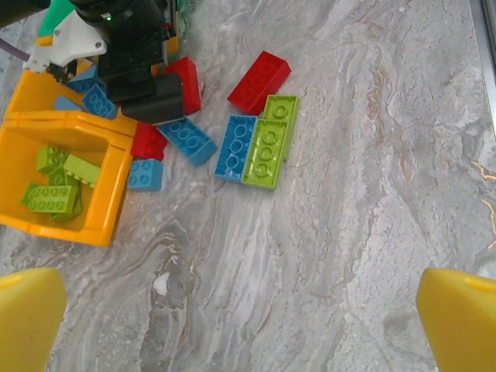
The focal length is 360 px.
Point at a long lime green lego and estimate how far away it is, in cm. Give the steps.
Position in the image: (267, 146)
Edge pixels: (258, 186), (275, 120)
Span in the image = √((275 - 258)² + (186 - 120)²) = 68 px
True span ≈ 6.5 cm
Depth = focal length · true span / span in the image = 360 · 6.5 / 68 = 34.4 cm
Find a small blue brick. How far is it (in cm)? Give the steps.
Position in the image: (231, 163)
Edge pixels: (226, 180), (244, 115)
Span in the image = √((244 - 226)² + (180 - 115)²) = 67 px
True span ≈ 6.7 cm
Depth = focal length · true span / span in the image = 360 · 6.7 / 67 = 36.0 cm
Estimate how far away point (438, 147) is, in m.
0.283
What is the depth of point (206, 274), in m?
0.334
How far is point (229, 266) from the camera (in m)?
0.326
